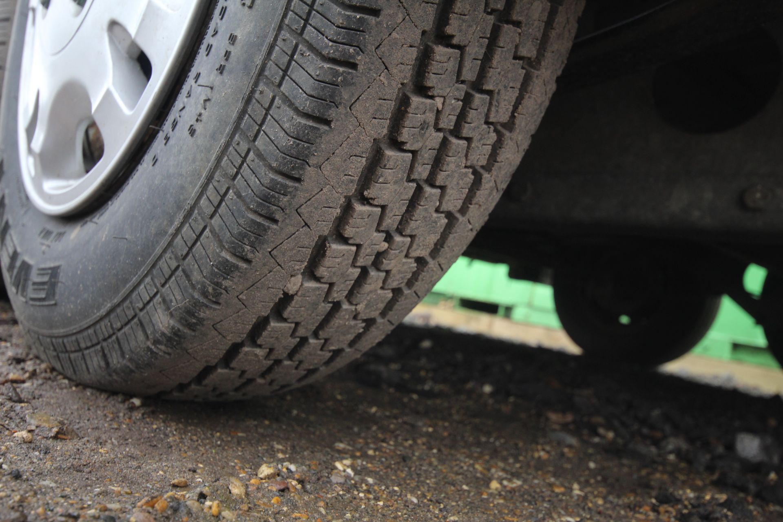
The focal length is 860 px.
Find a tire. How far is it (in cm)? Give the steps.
Location: (633, 316)
Opposite edges: (555, 299), (713, 319)
Size in pixels = sqrt((713 - 555)^2 + (319 - 299)^2) = 159 px
True size ≈ 55.0 cm
Depth = focal length * true size / size in pixels = 860 * 55.0 / 159 = 297.5 cm
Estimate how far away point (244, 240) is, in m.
1.442
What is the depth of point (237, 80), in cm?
143.2
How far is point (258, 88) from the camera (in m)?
1.414
